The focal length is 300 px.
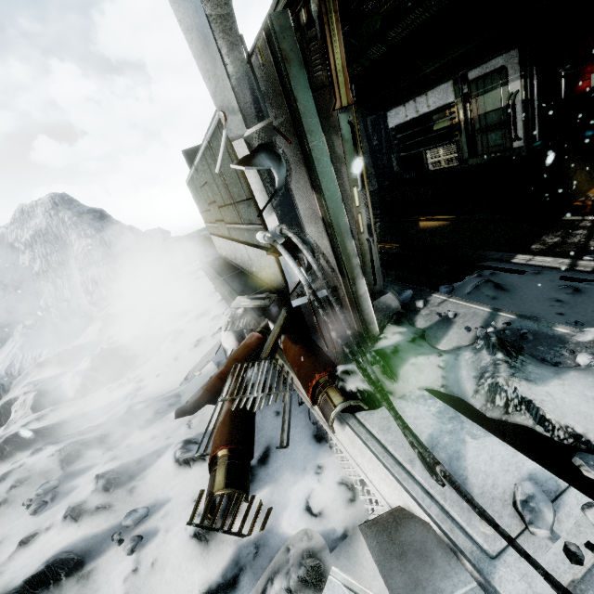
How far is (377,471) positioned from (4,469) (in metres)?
4.37

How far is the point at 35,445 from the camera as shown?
3756mm

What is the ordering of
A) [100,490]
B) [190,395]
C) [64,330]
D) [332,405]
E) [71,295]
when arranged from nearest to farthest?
[332,405]
[100,490]
[190,395]
[64,330]
[71,295]

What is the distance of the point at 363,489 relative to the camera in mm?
1926

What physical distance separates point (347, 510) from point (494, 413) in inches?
43.1

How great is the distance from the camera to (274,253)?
2160mm

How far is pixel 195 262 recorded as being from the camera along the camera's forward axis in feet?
42.9

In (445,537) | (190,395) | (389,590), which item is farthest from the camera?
(190,395)

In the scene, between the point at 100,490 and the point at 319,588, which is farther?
the point at 100,490

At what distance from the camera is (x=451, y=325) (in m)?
2.77

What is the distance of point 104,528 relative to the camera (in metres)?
2.22

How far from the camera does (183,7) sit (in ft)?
4.70

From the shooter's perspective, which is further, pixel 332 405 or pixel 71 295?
pixel 71 295

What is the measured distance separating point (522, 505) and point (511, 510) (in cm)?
8

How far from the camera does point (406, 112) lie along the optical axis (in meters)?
11.2

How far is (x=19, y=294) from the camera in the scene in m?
11.7

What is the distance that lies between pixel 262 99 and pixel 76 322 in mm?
11745

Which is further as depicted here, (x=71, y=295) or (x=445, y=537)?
(x=71, y=295)

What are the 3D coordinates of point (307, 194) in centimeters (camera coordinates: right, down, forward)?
(10, -95, 274)

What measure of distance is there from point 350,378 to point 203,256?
13.3 m

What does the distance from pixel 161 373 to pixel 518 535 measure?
4.59 metres

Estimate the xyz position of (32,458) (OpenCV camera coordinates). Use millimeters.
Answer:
(-2610, 1595, 2926)

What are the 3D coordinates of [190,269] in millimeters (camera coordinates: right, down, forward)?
(-4227, -1089, 11812)
